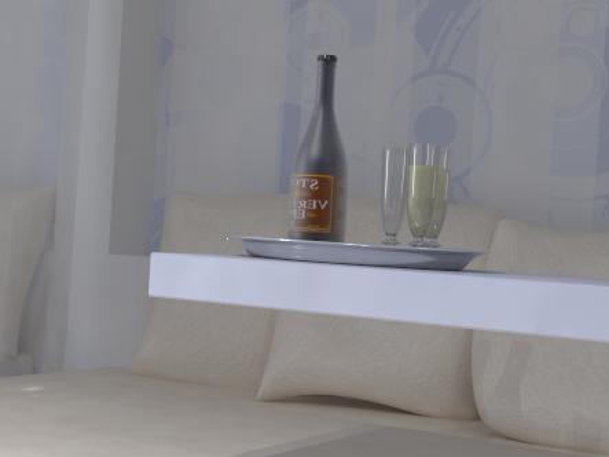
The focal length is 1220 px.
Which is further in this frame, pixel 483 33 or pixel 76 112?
pixel 76 112

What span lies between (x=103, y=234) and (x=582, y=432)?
148 centimetres

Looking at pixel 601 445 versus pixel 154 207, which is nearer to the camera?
pixel 601 445

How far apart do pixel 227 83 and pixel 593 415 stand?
57.7 inches

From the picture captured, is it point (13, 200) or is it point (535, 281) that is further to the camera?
point (13, 200)

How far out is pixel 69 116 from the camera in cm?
330

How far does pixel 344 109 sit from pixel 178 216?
0.52m

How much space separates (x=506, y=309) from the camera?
1.54 meters

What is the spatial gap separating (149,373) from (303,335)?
503 millimetres

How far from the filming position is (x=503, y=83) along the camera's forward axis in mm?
3048

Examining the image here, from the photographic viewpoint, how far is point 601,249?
2.62m

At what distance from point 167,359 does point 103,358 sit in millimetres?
379

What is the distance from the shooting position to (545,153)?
2995mm

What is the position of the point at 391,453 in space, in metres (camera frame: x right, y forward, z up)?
(0.16, 2.25, -0.41)

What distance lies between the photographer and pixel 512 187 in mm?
3030

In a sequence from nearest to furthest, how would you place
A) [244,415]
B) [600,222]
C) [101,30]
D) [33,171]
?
[244,415] < [600,222] < [33,171] < [101,30]

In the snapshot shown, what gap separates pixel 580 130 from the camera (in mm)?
2958

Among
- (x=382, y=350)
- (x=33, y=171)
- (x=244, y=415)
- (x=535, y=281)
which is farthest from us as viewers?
(x=33, y=171)

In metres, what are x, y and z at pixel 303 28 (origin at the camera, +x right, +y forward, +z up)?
(-0.01, 3.31, 0.54)

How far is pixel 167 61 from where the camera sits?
11.5ft

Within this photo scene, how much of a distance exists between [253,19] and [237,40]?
73 millimetres

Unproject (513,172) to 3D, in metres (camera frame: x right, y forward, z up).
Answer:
(0.50, 3.03, 0.13)

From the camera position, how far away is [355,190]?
322 centimetres
